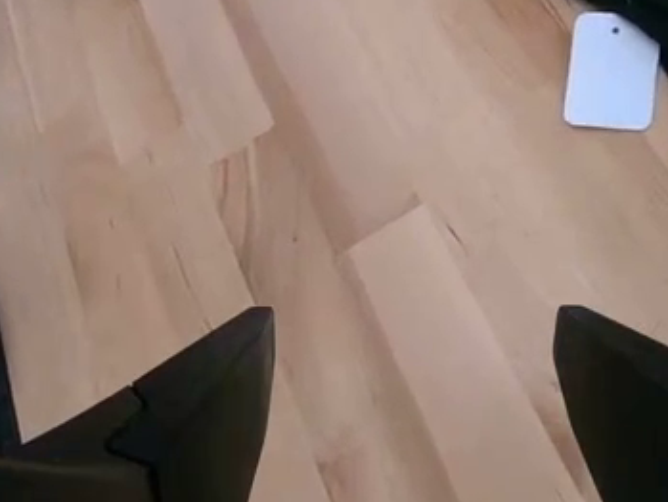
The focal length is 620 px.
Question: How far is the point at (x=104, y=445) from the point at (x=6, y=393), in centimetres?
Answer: Around 33.2 cm.

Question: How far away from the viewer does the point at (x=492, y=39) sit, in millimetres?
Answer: Around 284 mm.

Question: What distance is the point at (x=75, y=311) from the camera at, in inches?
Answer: Around 13.6 in.

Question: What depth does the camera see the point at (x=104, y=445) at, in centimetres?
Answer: Around 6.2 cm.

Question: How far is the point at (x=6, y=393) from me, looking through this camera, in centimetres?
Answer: Around 34.9 cm.

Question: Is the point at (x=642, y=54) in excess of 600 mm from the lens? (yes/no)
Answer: No.

